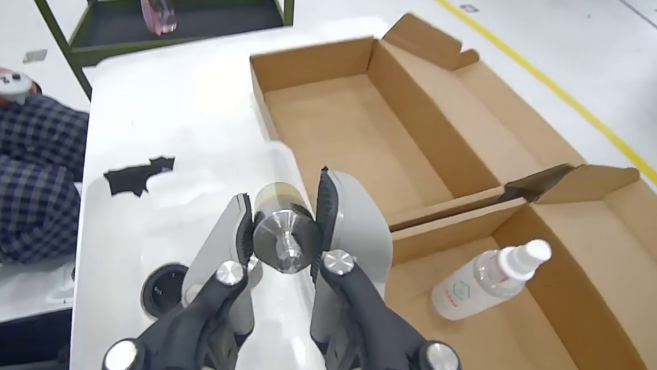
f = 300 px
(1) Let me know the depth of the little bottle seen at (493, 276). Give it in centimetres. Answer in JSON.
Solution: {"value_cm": 21.5}
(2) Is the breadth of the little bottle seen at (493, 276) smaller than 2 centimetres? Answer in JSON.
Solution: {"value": false}
